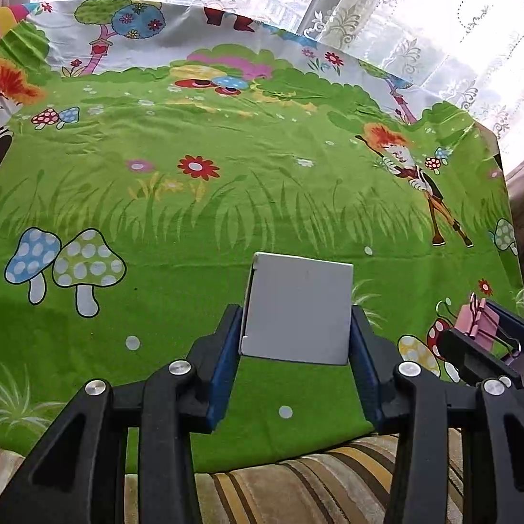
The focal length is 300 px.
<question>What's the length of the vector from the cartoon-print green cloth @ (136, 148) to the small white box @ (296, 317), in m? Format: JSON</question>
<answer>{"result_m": 0.243}</answer>
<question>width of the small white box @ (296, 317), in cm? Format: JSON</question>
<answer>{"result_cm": 4.0}</answer>
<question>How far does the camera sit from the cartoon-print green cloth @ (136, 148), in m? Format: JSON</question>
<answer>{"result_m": 0.253}</answer>
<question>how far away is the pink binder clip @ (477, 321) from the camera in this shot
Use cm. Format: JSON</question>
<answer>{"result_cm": 13.4}</answer>
